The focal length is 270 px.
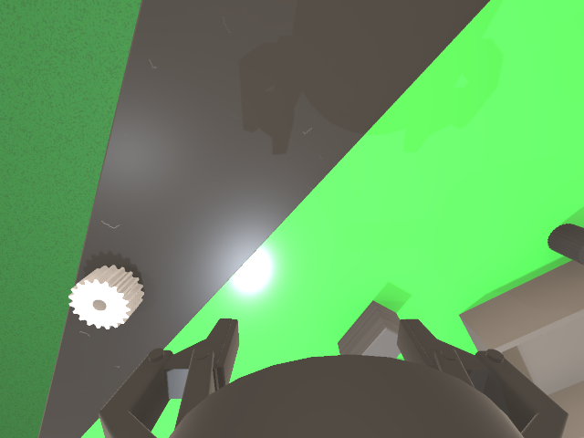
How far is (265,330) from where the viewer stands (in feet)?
0.758

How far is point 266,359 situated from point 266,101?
0.213 metres

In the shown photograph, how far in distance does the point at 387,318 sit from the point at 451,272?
0.064 metres

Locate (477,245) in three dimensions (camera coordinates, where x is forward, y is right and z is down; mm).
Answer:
(207, 144, 21)

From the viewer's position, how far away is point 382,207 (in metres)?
0.196

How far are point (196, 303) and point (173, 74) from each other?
16.9 cm

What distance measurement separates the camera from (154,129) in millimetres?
176

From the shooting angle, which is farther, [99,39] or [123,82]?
[99,39]

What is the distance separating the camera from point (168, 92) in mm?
169

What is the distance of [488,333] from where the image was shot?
0.663 ft

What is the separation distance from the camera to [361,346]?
8.05 inches

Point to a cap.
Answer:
(568, 242)

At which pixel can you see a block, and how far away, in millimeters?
(372,333), 201 millimeters

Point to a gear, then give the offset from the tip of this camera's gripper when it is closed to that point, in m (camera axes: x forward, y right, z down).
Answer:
[109, 290], offset (0.080, -0.142, 0.004)

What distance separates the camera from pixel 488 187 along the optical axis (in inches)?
7.55

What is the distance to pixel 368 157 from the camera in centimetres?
18.3

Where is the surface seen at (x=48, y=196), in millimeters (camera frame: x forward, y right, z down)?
(965, -876, -81)

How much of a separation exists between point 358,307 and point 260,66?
19.3cm

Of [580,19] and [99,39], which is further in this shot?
[99,39]

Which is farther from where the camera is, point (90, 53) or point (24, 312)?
point (24, 312)
